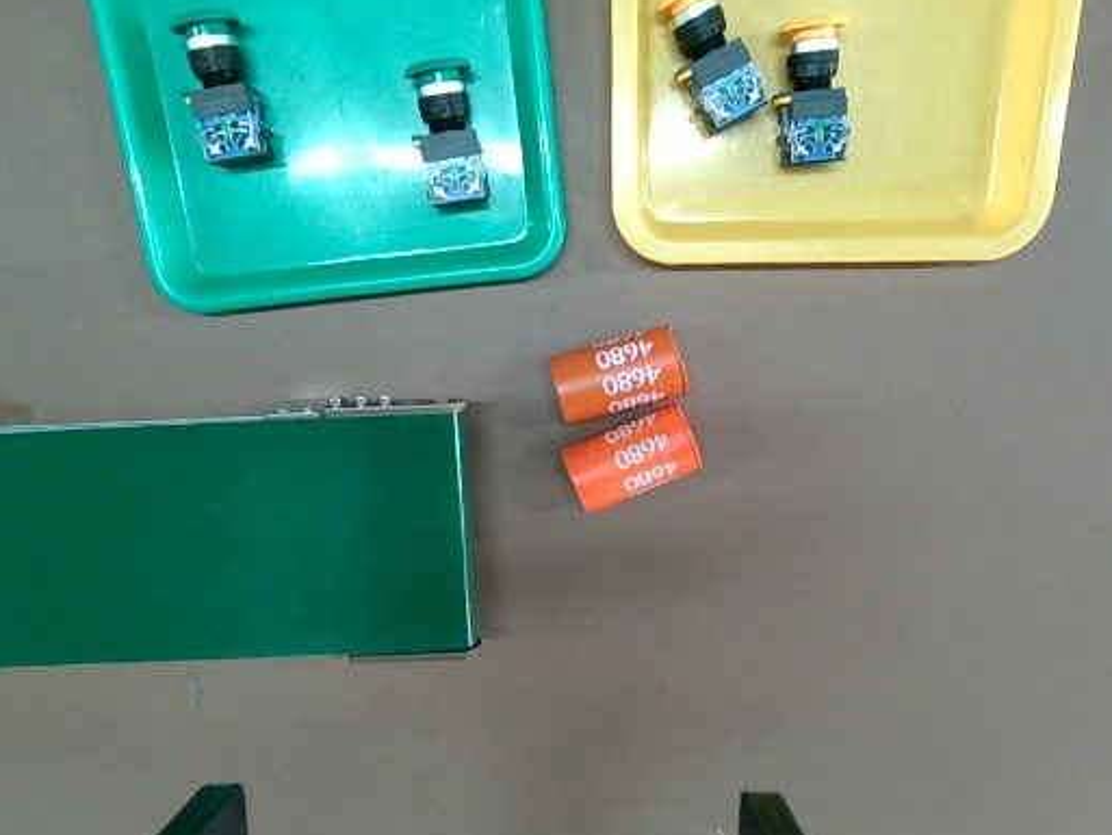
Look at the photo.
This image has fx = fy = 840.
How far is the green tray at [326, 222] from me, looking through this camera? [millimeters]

522 mm

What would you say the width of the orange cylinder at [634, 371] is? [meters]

0.043 m

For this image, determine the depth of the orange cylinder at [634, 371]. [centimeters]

51.5 cm

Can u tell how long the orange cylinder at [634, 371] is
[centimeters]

7.9 cm

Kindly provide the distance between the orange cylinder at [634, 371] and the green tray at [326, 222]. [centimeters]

21.4 cm

